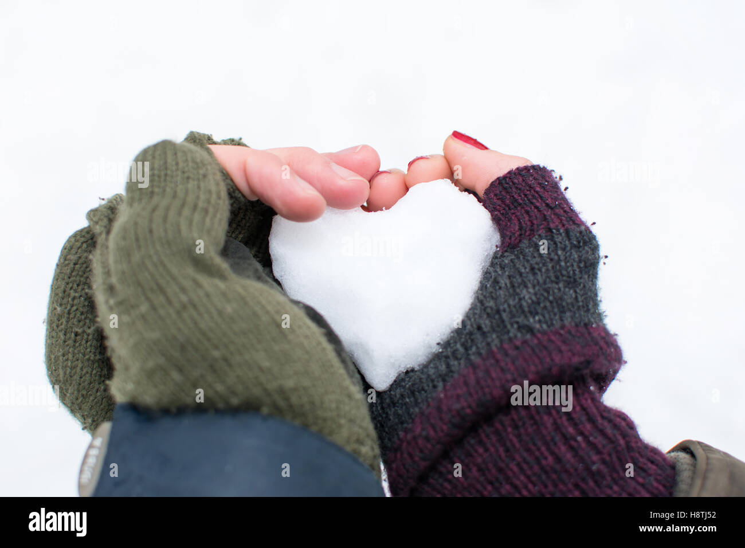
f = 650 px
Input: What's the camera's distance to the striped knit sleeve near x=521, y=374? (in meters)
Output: approximately 0.247 meters
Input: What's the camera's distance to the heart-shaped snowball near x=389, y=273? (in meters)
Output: approximately 0.278 meters
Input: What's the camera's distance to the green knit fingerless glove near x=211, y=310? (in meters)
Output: approximately 0.223 meters
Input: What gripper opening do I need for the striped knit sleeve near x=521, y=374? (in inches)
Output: approximately 4.4 inches
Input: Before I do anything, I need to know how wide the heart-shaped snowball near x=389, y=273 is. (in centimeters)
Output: approximately 9.2 centimeters
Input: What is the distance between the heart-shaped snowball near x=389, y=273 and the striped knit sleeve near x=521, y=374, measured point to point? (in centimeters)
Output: approximately 6.9 centimeters
